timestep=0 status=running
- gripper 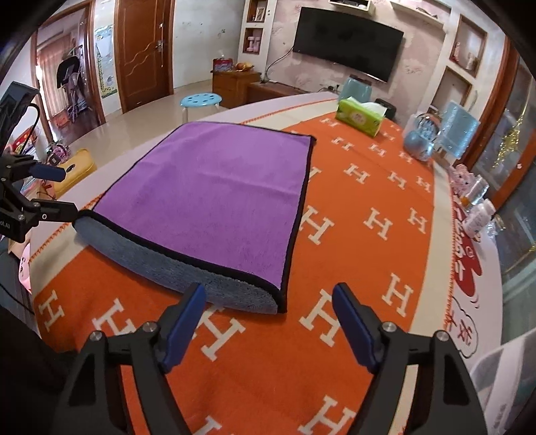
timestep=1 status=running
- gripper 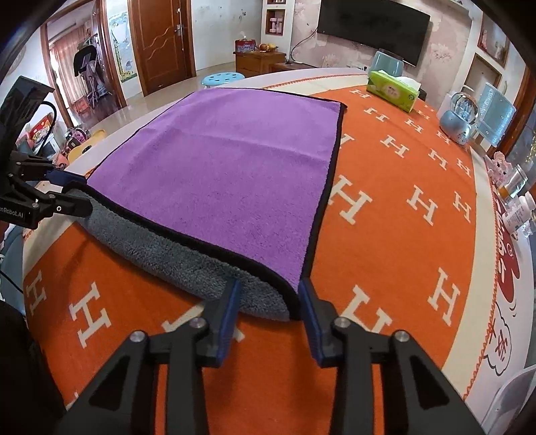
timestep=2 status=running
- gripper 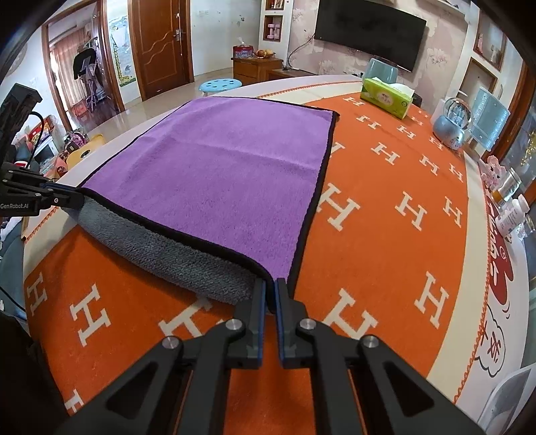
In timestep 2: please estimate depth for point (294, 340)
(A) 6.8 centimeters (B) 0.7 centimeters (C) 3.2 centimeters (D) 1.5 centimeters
(A)
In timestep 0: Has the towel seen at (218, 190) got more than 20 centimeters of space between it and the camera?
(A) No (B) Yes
(B)
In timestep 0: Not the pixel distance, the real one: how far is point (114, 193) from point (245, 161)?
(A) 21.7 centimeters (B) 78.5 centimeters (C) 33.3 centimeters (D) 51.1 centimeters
(A)
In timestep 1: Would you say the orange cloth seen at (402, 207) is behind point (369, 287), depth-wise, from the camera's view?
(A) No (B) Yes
(B)
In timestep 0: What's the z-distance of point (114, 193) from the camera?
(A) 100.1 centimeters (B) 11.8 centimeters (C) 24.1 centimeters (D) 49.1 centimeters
(C)
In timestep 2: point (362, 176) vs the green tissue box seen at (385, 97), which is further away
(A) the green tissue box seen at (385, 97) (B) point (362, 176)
(A)
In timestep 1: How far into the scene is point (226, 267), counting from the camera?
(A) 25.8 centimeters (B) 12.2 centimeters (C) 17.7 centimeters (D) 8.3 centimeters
(B)
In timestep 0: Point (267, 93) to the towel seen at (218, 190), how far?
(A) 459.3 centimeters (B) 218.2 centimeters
(B)
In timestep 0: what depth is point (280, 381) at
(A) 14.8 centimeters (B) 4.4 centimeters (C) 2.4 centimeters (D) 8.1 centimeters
(A)
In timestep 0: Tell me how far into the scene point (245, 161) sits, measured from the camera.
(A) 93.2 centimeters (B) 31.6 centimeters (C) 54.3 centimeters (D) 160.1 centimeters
(B)
